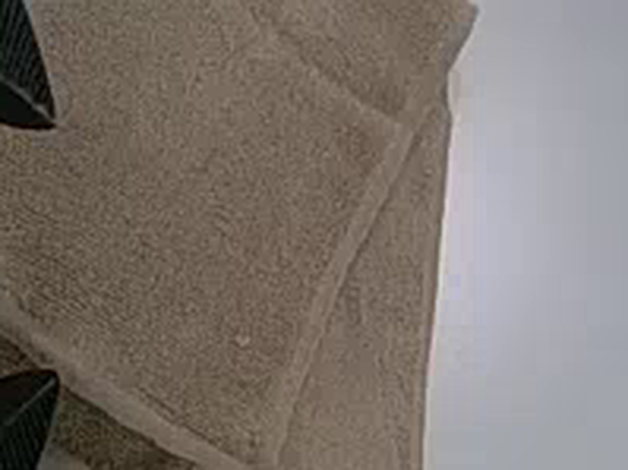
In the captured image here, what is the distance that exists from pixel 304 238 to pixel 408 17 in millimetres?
140

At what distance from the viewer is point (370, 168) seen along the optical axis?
0.31 metres

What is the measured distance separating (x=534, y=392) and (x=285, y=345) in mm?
149

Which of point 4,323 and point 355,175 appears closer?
point 4,323

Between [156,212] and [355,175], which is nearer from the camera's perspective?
[156,212]

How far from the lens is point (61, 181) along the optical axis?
0.788 feet

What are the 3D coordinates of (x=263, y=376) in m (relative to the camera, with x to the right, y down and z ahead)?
(-0.019, 0.052, 0.251)

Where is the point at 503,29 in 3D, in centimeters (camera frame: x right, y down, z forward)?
(11.9, -12.9, 43.5)

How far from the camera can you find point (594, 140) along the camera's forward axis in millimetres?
446

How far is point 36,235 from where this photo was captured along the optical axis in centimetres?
22.9

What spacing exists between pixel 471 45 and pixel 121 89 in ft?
0.76

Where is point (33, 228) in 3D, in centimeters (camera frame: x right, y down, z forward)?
(-9.5, -0.2, 23.0)

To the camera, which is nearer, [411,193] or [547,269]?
[411,193]

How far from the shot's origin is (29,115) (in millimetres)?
168

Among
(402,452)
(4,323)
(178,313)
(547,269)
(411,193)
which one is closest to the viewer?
(4,323)

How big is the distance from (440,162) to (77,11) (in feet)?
0.59

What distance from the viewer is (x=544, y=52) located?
451 mm

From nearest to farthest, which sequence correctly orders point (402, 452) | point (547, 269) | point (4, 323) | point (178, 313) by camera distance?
point (4, 323) < point (178, 313) < point (402, 452) < point (547, 269)

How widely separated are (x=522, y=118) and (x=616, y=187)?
0.09 metres

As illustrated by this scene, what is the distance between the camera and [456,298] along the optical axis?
0.34m

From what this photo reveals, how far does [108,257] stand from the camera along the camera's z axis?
239mm

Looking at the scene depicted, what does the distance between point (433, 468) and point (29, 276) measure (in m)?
0.18

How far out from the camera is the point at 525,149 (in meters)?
0.40
